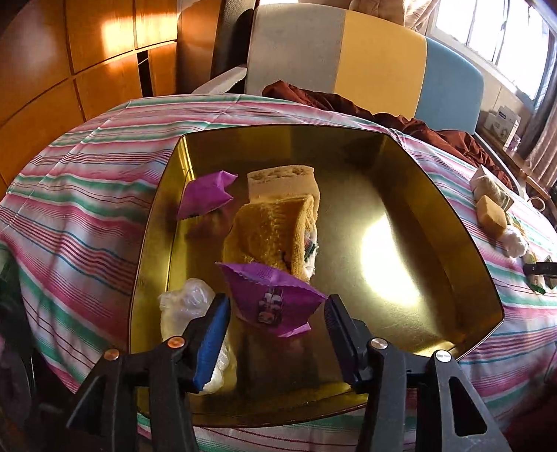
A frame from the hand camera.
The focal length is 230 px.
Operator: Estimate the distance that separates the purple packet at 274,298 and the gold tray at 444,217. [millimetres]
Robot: 203 mm
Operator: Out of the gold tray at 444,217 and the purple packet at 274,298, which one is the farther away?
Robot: The gold tray
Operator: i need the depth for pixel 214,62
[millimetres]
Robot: 852 mm
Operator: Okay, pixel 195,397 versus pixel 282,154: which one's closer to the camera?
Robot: Pixel 195,397
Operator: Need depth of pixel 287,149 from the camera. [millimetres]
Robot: 282 mm
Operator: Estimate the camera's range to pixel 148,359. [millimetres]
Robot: 63 mm
